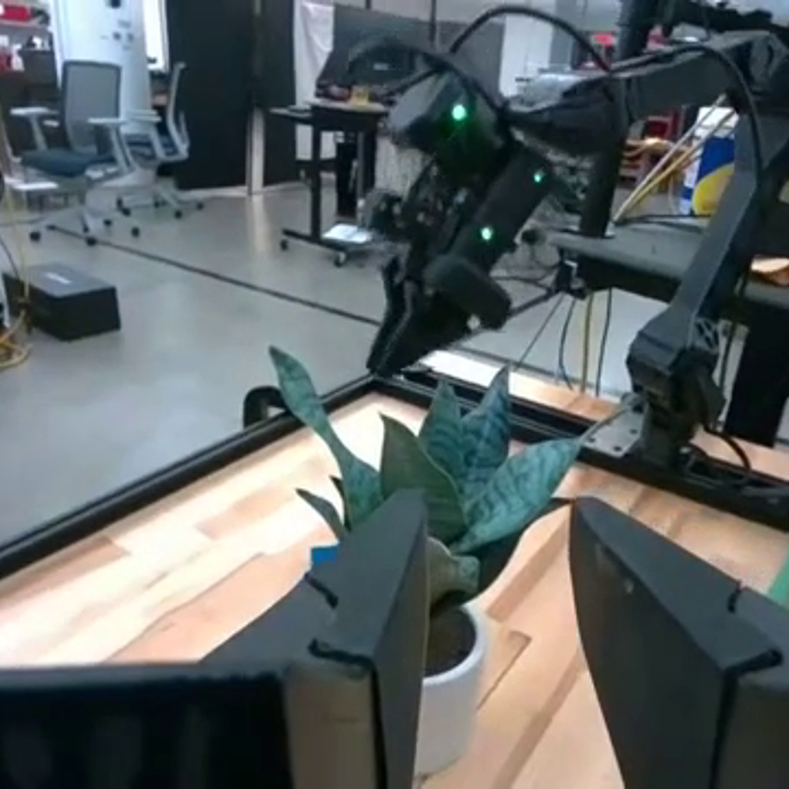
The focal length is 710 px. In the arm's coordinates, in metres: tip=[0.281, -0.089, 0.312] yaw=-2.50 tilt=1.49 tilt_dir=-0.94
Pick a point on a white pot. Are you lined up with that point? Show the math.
White pot: at (448, 689)
Going straight down, the gripper lands: below the picture
Error right in the picture ≈ 0.036 m
Error up in the picture ≈ 0.200 m
Picture right, in the arm's axes = (cos(yaw), sin(yaw)) = (cos(-2.50), sin(-2.50)) = (-0.801, -0.598)
Picture up, in the arm's axes = (-sin(yaw), cos(yaw)) = (0.598, -0.801)
Move = error right * picture right + error up * picture up = 0.036 * (-0.801, -0.598) + 0.200 * (0.598, -0.801) = (0.091, -0.182) m
New position = tip + move = (0.281, -0.089) + (0.091, -0.182) = (0.372, -0.271) m
Distance to move = sqrt(0.091^2 + (-0.182)^2) = 0.203 m
Lined up (within 0.02 m)? 0.203 >= 0.02, so no
